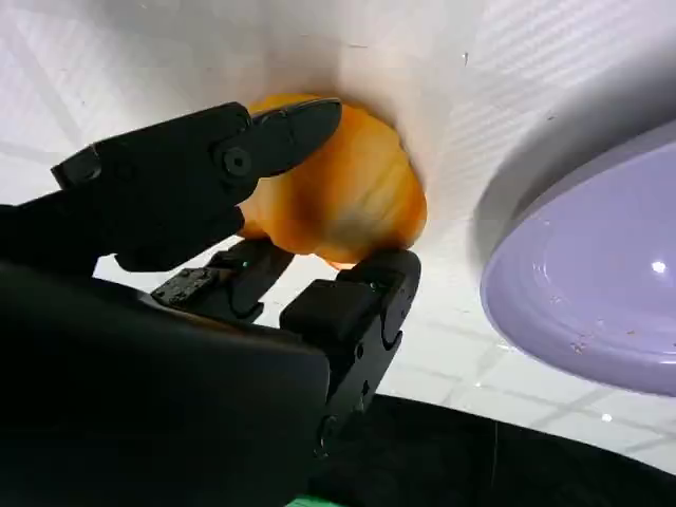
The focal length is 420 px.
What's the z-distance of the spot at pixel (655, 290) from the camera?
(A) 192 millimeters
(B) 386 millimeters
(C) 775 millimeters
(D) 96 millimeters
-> A
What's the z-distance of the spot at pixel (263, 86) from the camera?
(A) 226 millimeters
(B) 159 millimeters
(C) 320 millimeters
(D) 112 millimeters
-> B
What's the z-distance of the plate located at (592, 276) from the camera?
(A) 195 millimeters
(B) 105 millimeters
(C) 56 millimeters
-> A
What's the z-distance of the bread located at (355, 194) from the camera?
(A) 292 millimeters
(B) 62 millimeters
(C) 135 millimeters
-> C
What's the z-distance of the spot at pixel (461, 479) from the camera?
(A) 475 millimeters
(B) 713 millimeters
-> B
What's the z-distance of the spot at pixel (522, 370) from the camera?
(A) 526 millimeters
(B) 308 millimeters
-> B
